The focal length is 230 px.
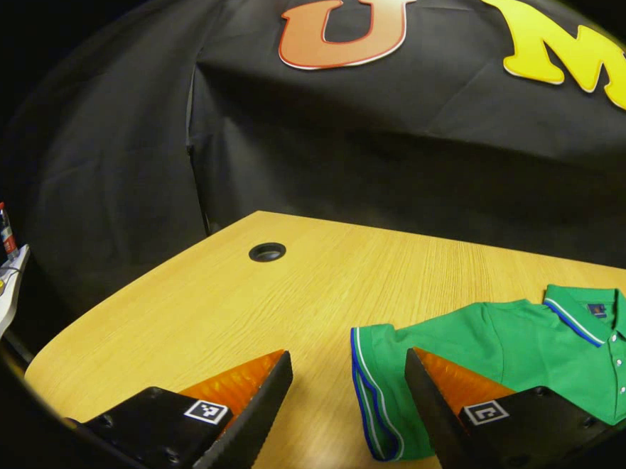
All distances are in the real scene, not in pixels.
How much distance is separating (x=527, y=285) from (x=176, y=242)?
2.709ft

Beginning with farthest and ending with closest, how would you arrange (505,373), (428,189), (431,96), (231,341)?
1. (428,189)
2. (431,96)
3. (231,341)
4. (505,373)

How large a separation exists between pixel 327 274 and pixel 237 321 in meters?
0.125

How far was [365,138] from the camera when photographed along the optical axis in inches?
13.73

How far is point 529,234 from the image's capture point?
10.19 inches

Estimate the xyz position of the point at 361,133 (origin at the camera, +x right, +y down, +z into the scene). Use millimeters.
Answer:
(75, -198, 348)

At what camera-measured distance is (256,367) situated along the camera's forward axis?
11.0 centimetres

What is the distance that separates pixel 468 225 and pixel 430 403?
343 millimetres

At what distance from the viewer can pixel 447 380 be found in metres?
0.082

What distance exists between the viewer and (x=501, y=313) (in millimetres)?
155

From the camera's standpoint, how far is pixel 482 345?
5.10 inches

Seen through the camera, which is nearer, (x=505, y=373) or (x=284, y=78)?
(x=505, y=373)

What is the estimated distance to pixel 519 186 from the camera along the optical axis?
0.240 meters

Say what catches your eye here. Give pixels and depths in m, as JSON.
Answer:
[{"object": "wooden table", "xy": [199, 313], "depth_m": 0.220}, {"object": "green polo shirt", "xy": [526, 348], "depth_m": 0.106}]

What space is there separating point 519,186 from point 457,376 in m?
0.341

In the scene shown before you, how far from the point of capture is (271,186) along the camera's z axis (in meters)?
0.512

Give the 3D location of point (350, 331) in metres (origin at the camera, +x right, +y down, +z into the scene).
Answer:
(0.029, 0.093, 0.174)
